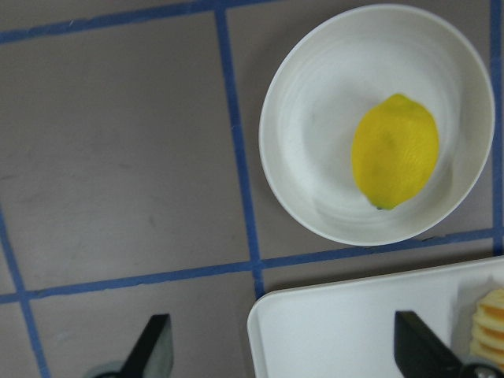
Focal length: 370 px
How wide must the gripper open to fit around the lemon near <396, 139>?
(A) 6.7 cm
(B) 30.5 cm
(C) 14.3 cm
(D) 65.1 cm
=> (A) 6.7 cm
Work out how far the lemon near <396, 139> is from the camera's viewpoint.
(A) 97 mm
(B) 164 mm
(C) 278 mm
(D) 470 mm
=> (C) 278 mm
